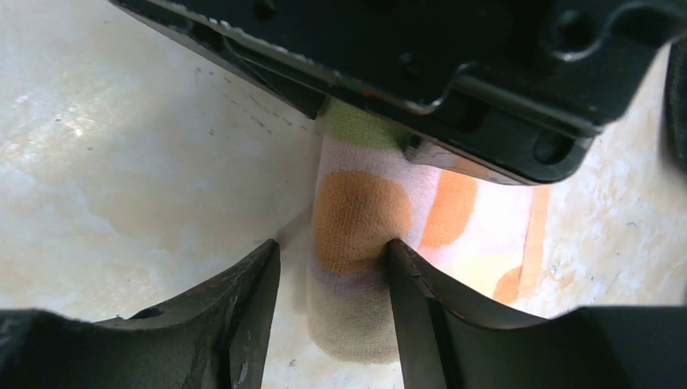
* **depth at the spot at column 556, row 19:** 3.3 centimetres
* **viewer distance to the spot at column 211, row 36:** 7.0 centimetres
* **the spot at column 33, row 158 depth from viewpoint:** 10.7 centimetres
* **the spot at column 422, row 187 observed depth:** 13.5 centimetres
